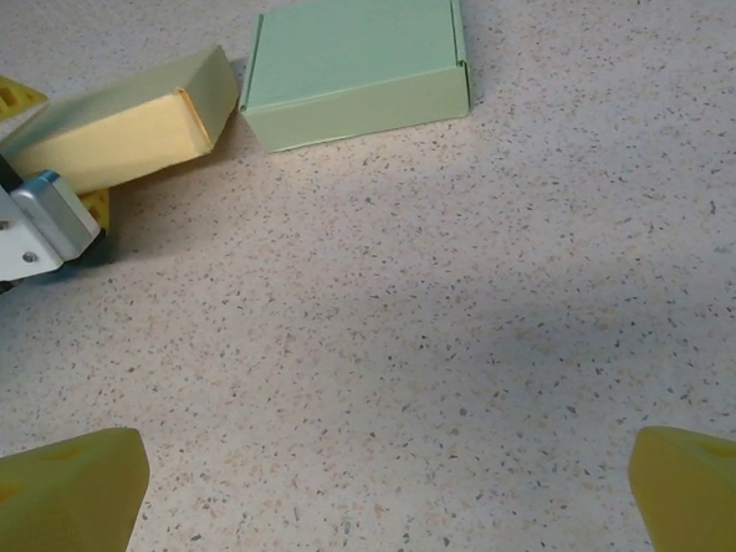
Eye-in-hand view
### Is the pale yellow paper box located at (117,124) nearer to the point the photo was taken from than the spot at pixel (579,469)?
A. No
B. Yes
A.

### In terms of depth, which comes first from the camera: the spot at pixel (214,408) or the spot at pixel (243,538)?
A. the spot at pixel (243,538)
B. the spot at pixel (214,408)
A.

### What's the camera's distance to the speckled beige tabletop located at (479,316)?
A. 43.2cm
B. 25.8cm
B.

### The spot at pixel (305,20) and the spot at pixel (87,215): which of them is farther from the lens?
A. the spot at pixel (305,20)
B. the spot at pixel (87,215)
A.

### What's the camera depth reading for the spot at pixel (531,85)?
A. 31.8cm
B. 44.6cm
A.

